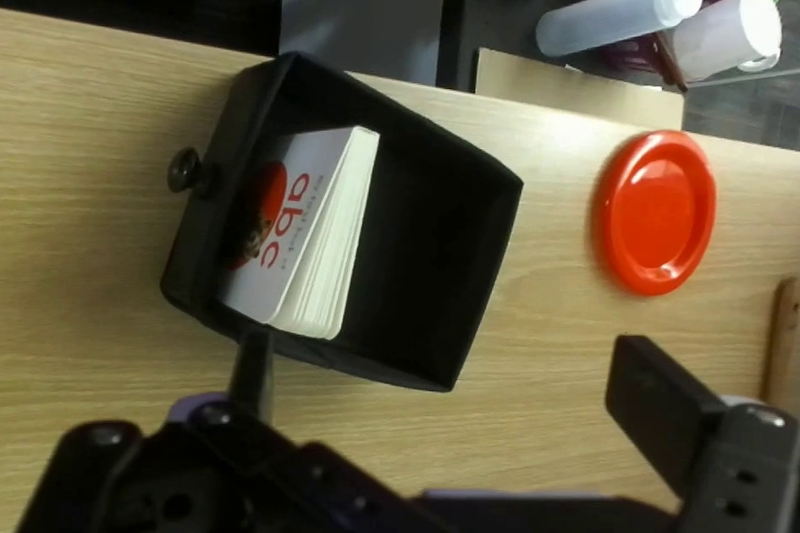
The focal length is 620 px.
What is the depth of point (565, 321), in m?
0.48
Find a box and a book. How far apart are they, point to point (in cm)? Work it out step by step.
Box: at (439, 251), depth: about 40.6 cm
Book: at (308, 236), depth: about 25.9 cm
Gap across the image: about 8.1 cm
Depth gap = 40.6 - 25.9 = 14.7 cm
Distance = sqrt(gap across the image^2 + depth gap^2) = sqrt(8.1^2 + 14.7^2) = 16.8 cm
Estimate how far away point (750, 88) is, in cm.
189.6
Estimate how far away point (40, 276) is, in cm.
31.2
